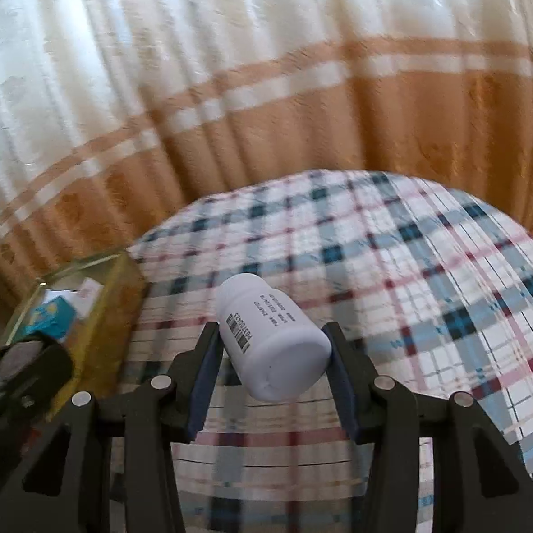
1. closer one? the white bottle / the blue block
For the white bottle versus the blue block, closer to the camera is the white bottle.
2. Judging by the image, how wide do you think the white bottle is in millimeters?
The physical width of the white bottle comes out to 33 millimeters.
